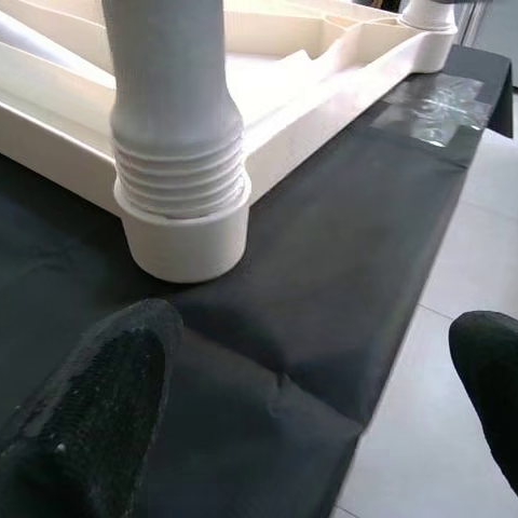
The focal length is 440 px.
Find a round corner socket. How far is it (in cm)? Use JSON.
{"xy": [198, 248], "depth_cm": 17.5}
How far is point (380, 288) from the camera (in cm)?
20.2
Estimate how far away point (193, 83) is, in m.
0.14
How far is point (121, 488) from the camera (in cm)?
6.8
